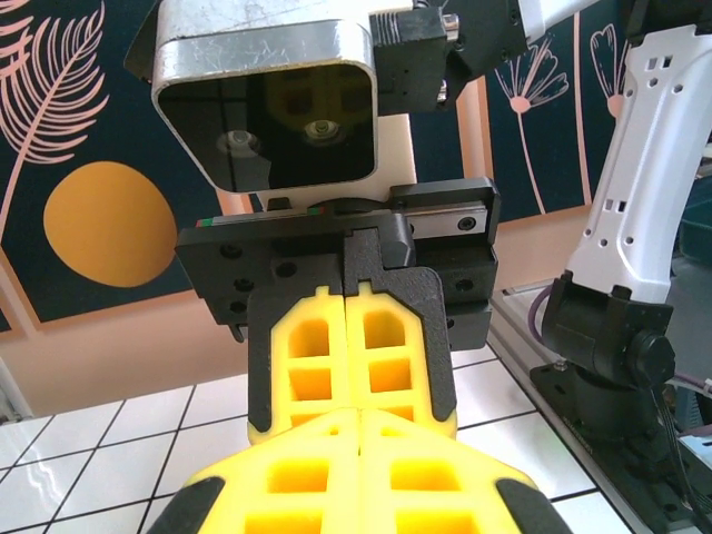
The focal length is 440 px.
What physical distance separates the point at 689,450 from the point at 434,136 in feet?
1.485

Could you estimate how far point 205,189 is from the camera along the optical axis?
610 millimetres

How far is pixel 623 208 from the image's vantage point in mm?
323

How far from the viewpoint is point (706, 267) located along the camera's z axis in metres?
0.637

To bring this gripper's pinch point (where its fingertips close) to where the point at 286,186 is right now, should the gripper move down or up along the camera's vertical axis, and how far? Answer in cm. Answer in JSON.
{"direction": "up", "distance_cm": 5.7}

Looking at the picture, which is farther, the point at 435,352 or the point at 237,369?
the point at 237,369

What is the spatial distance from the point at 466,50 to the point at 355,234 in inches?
4.58

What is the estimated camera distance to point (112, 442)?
0.527 metres

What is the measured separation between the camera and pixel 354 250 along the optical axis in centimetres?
12.3

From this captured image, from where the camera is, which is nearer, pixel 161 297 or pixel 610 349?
pixel 610 349

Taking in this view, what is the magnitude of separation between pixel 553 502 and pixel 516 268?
404 millimetres

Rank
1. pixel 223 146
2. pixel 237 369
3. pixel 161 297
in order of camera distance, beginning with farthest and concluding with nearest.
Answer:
pixel 237 369 → pixel 161 297 → pixel 223 146

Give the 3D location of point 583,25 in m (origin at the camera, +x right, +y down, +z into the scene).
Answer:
(0.308, -0.328, 0.585)

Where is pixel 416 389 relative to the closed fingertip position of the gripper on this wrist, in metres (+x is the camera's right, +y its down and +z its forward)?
(0.014, -0.005, 0.012)

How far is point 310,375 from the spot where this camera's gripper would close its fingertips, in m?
0.022

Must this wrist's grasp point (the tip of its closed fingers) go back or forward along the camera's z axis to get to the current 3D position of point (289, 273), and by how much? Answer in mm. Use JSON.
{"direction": "forward", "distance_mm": 37}

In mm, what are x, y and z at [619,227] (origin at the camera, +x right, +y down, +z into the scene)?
(196, -31, 323)

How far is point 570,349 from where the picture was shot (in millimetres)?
361

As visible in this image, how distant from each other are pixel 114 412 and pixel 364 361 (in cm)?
60.3

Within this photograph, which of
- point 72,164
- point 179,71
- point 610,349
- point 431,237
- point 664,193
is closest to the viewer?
point 179,71

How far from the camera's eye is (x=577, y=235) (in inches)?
27.03

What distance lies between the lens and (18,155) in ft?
1.875

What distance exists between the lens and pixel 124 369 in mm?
684

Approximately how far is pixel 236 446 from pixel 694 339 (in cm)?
53.2

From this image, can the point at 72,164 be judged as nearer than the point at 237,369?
Yes

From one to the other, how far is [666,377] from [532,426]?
0.438ft

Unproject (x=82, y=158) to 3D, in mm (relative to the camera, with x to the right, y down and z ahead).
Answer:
(-361, -148, 581)
